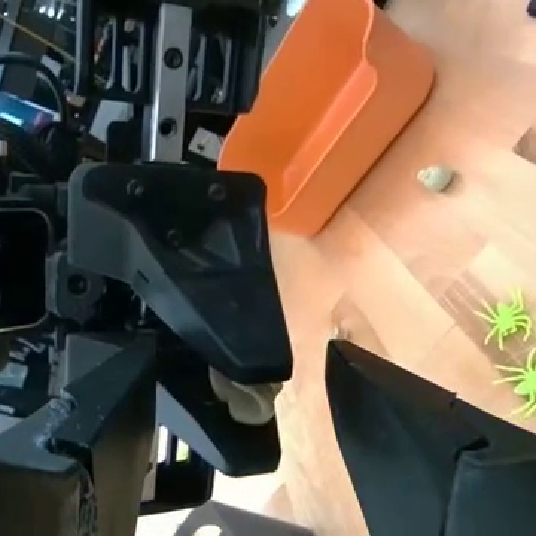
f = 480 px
Which side should I shove the orange tray seen at (350,72) from, left or right, so it slides out of the frame across the more distant side edge?
Right.
Which of the gripper's sides, left or right, faces away from the small green spider seen at (535,387) from the wrist camera's view?
Left.
